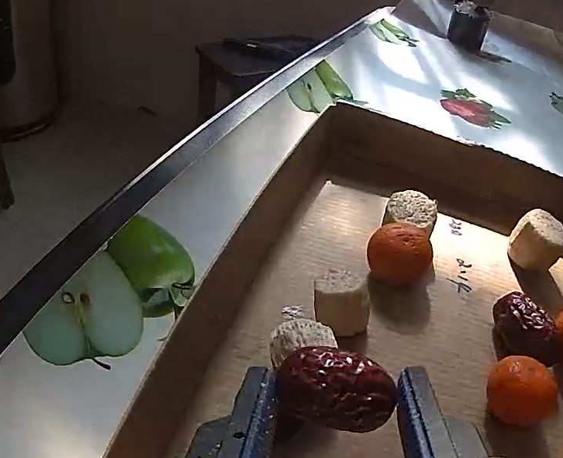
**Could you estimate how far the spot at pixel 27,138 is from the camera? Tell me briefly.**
Maybe 1709 mm.

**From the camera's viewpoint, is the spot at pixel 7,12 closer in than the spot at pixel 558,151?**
no

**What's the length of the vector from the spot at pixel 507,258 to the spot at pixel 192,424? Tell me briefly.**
Just about 209 mm.

